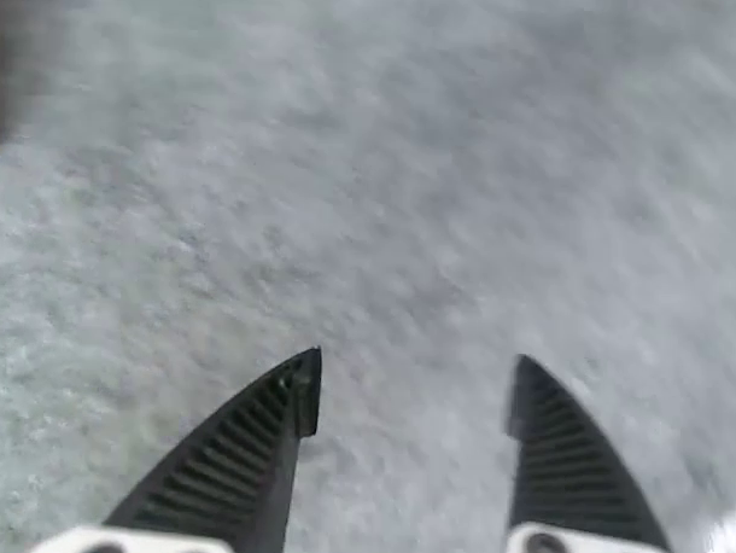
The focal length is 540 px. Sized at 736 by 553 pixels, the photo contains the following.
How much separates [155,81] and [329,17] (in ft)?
0.19

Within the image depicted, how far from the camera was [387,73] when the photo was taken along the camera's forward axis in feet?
0.57

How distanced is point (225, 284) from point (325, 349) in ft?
0.14

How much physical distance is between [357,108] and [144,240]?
8.4 cm

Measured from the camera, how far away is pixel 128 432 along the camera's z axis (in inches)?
8.04

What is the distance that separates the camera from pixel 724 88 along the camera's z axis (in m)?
0.18

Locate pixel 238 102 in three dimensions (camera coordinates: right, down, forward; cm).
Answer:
(-4.1, -5.5, 17.4)

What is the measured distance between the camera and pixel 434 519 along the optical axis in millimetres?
225

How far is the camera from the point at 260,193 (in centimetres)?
18.2

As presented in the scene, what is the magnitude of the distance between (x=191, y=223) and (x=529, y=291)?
121mm

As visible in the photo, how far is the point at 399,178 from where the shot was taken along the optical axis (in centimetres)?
18.3

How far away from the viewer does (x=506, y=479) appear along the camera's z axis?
0.22m

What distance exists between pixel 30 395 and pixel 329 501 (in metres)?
0.12

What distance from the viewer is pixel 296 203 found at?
184 mm

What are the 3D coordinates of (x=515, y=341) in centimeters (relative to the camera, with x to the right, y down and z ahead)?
(5.6, 2.4, 20.4)

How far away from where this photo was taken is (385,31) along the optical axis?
170mm

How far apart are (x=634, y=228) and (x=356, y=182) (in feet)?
0.33

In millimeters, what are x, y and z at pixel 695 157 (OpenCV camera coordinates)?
(114, -42, 189)
